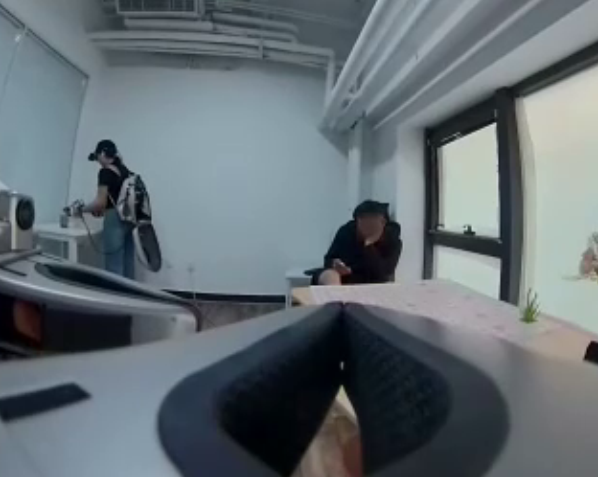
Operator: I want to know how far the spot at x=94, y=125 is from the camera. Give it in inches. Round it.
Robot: 120in.
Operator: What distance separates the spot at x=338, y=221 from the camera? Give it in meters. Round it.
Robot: 3.31m.
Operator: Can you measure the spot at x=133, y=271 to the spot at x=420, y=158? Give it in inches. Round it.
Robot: 112in.
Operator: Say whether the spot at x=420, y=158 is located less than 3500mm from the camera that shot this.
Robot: Yes.
